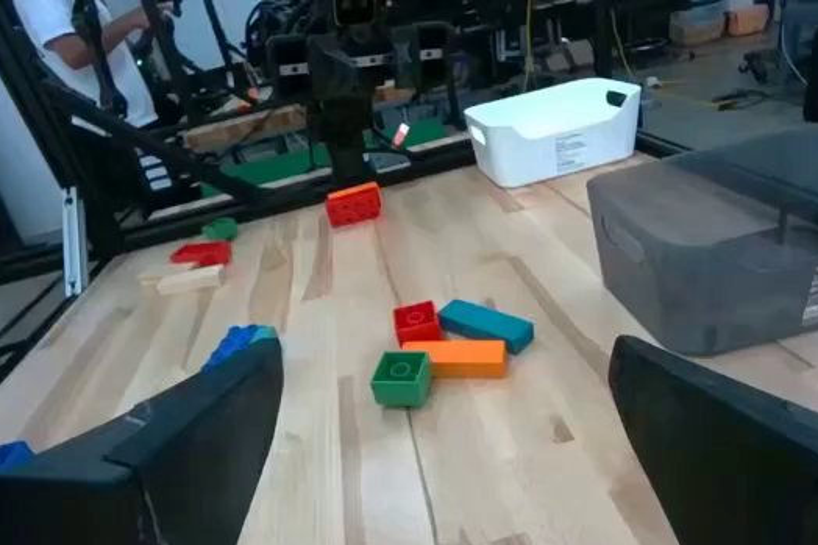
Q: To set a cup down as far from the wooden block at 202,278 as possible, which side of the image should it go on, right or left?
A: right
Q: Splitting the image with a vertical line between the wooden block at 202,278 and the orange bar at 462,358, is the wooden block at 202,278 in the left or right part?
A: left
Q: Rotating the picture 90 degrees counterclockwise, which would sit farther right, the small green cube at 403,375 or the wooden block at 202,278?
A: the small green cube
